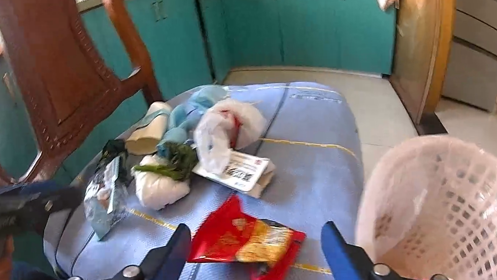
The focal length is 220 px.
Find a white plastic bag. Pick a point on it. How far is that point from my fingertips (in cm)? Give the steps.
Where the fingertips would meet: at (259, 230), depth ≈ 12.9 cm
White plastic bag: at (215, 130), depth ≈ 22.9 cm
Ahead = object depth - fingertip depth = 22.9 - 12.9 = 10.0 cm
Right of the fingertips ≈ -4.5 cm
Down from the fingertips ≈ -7.7 cm
Total distance = √(ahead² + right² + down²) = √(10.0² + (-4.5)² + (-7.7)²) = 13.4 cm
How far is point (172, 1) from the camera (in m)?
0.845
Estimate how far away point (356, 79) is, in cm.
141.9
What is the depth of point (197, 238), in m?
0.161
